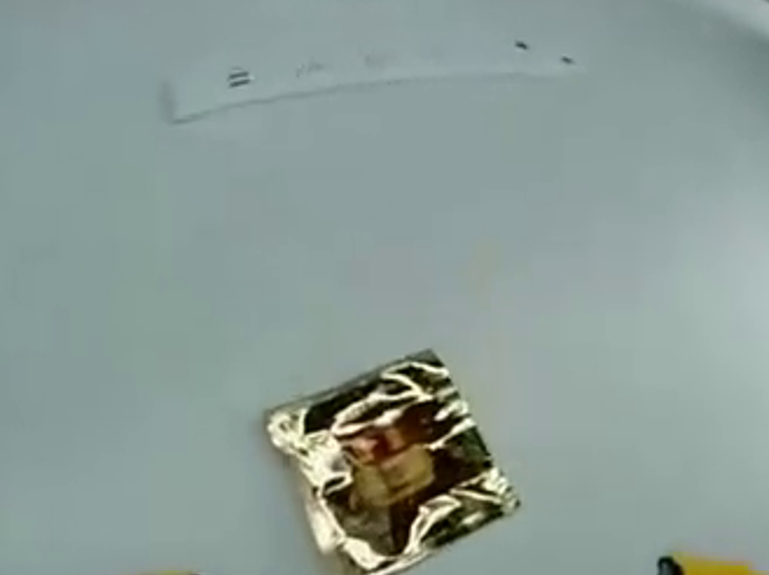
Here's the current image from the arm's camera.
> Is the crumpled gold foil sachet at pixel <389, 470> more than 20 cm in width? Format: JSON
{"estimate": false}
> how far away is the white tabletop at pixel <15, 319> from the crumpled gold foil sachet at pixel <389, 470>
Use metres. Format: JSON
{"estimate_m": 0.172}
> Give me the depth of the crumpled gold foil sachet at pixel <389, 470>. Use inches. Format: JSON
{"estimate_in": 6.2}
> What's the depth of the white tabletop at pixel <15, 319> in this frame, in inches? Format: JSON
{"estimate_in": 6.3}
